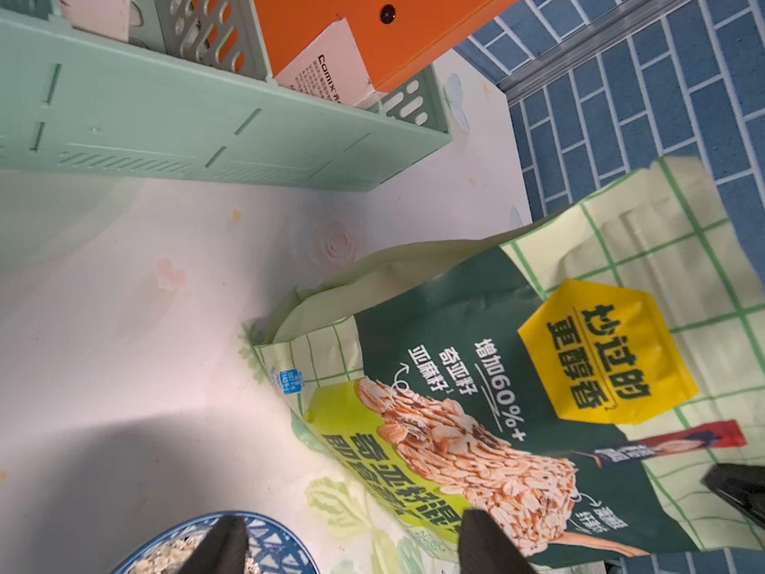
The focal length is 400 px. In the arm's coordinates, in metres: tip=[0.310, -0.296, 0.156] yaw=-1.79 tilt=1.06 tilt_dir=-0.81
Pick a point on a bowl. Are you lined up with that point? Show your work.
Bowl: at (276, 550)
Going straight down, the gripper lands at: (139, 479)
Offset right in the image ≈ 0.047 m
Offset up in the image ≈ -0.028 m
Image right, in the arm's axes = (cos(yaw), sin(yaw)) = (cos(-1.79), sin(-1.79)) = (-0.217, -0.976)
Image up, in the arm's axes = (-sin(yaw), cos(yaw)) = (0.976, -0.217)
Move = offset right × image right + offset up × image up = 0.047 × (-0.217, -0.976) + (-0.028) × (0.976, -0.217) = (-0.038, -0.040) m
New position = tip + move = (0.310, -0.296) + (-0.038, -0.040) = (0.272, -0.336) m
Distance to move = √((-0.038)² + (-0.040)²) = 0.055 m
Lined up (within 0.02 m)? 0.055 ≥ 0.02, so no
